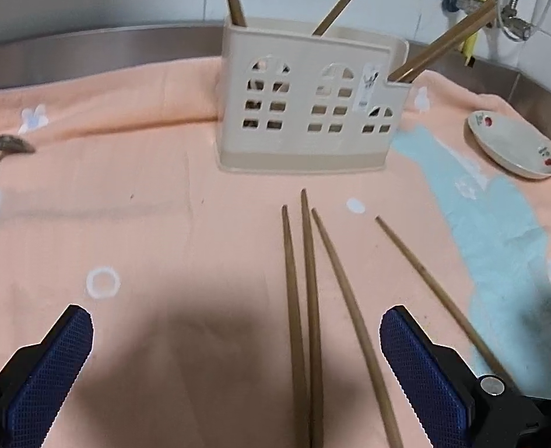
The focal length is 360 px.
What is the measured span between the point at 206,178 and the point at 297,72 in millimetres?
130

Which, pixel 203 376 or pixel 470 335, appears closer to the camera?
pixel 203 376

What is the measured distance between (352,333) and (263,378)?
70mm

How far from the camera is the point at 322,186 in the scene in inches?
13.97

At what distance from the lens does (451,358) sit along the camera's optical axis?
0.266ft

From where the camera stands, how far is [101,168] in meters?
0.317

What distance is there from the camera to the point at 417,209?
0.356 meters

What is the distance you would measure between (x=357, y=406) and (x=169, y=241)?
18.1 centimetres

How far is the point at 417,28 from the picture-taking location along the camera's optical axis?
1.546 ft

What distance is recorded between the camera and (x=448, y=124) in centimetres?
52.8

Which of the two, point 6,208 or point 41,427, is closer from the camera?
point 41,427

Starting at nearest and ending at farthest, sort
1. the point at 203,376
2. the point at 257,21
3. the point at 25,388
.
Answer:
the point at 25,388 < the point at 203,376 < the point at 257,21

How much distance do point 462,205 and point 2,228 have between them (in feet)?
1.509

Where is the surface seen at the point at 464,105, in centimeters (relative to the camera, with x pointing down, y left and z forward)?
(-19.9, -33.5, 53.8)

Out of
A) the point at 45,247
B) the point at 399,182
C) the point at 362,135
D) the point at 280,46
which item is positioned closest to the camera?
the point at 45,247

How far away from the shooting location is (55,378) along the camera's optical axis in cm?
7.5

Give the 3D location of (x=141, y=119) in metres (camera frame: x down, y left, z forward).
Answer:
(-0.117, 0.149, 0.371)

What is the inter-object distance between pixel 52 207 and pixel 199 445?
226 mm

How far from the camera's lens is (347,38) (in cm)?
33.2

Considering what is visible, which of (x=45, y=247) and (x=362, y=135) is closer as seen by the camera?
(x=45, y=247)

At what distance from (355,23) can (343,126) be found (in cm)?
21.6

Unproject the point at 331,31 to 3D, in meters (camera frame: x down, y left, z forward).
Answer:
(-0.193, -0.061, 0.325)

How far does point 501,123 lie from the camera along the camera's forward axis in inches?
21.31
